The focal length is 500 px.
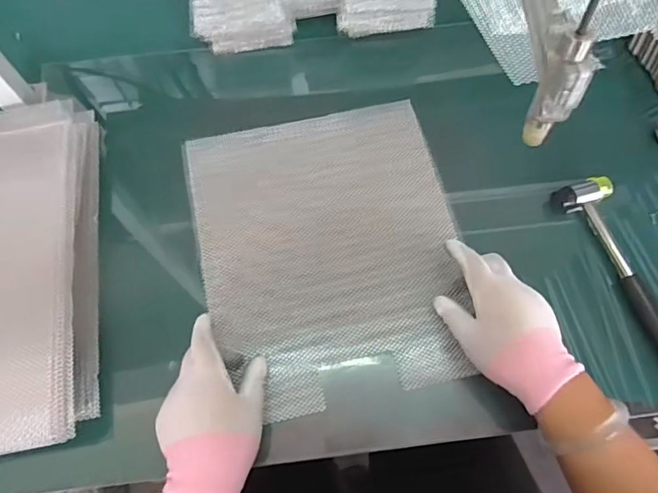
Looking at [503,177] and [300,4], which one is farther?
[503,177]

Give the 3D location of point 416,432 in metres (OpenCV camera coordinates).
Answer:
(0.092, 0.196, 0.524)

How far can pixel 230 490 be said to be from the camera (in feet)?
1.318

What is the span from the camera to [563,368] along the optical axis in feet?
1.356

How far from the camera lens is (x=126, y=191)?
86.6 centimetres

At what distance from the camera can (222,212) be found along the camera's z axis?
21.54 inches

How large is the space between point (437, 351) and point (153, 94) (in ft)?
2.427

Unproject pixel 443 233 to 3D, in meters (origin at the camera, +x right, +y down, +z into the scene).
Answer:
(0.125, -0.014, 0.541)

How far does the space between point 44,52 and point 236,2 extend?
276mm

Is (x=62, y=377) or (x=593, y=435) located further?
(x=62, y=377)

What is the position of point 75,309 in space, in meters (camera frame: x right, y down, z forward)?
(-0.250, 0.062, 0.488)

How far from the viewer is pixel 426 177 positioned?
562 millimetres

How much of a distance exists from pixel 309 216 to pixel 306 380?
18.7cm

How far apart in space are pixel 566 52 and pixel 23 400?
537 mm

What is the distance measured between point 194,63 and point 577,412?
88.0cm

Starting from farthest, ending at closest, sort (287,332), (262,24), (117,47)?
(117,47) > (262,24) > (287,332)

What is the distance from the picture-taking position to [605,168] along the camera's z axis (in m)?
0.879

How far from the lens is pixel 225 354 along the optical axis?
48.4 centimetres

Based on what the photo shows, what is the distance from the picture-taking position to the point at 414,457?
0.737 m

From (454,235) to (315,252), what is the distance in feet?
0.508

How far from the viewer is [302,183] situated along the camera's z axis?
1.903ft

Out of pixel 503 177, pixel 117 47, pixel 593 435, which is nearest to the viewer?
pixel 593 435

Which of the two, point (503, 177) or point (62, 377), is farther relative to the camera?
point (503, 177)
